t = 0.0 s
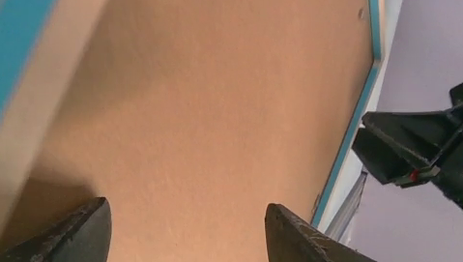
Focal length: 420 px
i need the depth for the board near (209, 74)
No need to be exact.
Its depth is about 20 cm.
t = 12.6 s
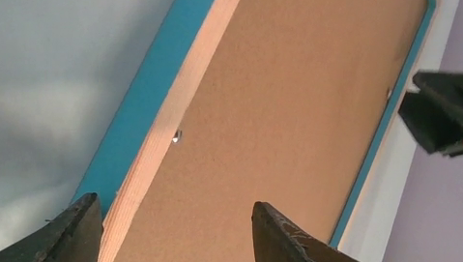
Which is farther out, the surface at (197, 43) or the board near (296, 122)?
The board near (296, 122), by depth.
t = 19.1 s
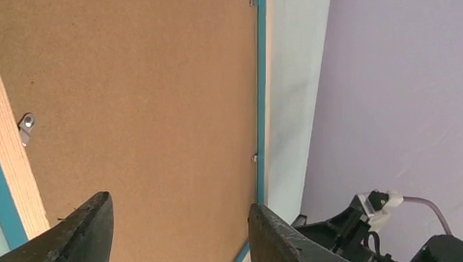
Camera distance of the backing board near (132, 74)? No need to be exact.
Around 26 cm.
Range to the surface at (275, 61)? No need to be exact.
The surface at (275, 61) sits about 54 cm away.
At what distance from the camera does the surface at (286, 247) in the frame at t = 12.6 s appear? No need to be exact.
The camera is 10 cm from the surface at (286, 247) in the frame at t = 12.6 s.
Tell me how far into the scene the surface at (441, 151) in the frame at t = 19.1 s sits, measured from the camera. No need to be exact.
I'd say 78 cm.
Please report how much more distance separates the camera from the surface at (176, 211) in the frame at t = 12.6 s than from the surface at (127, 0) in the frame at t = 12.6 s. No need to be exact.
By about 6 cm.
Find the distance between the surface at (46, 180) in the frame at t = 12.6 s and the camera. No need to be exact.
The camera is 14 cm from the surface at (46, 180) in the frame at t = 12.6 s.
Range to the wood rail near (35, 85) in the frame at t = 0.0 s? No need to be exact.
11 cm or so.
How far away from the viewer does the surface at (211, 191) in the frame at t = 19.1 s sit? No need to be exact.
About 41 cm.
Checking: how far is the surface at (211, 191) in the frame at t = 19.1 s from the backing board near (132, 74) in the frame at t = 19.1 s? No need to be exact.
They're about 18 cm apart.
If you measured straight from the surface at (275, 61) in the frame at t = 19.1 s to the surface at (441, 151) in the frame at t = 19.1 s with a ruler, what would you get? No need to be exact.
Just about 41 cm.
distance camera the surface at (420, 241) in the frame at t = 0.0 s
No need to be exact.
Looks like 83 cm.
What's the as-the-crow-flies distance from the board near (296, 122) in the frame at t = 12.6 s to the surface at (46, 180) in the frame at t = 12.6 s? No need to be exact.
20 cm
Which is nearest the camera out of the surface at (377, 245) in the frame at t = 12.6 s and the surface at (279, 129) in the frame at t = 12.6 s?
It's the surface at (279, 129) in the frame at t = 12.6 s.
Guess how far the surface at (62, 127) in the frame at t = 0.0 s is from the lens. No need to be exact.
Maybe 13 cm.
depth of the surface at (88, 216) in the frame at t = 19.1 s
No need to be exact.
12 cm from the camera.
